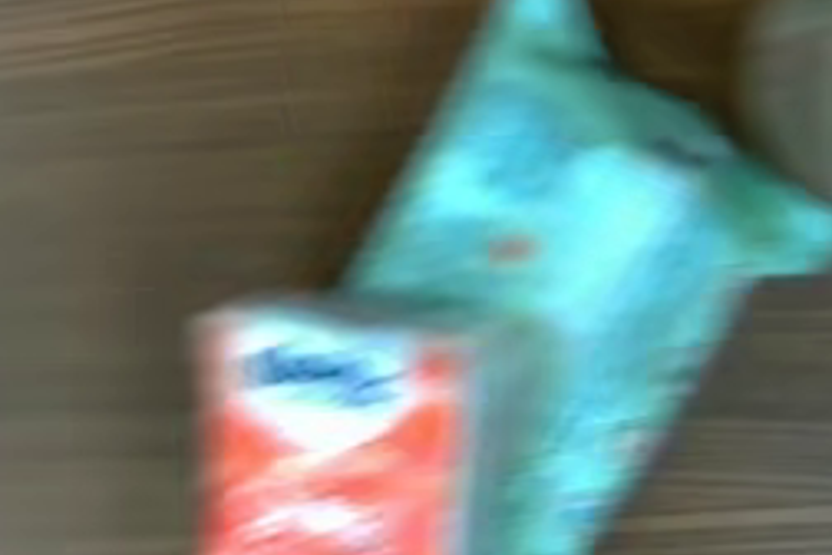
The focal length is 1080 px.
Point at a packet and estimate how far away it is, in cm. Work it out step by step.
Location: (582, 219)
Endpoints: (397, 183), (677, 403)
Size in pixels = √((677 − 397)² + (403 − 183)²) = 356 px
Real size ≈ 7.2 cm
Depth = focal length × real size ÷ size in pixels = 1080 × 7.2 ÷ 356 = 21.8 cm
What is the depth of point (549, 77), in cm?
21.3
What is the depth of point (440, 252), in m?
0.223
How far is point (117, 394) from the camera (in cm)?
26.5
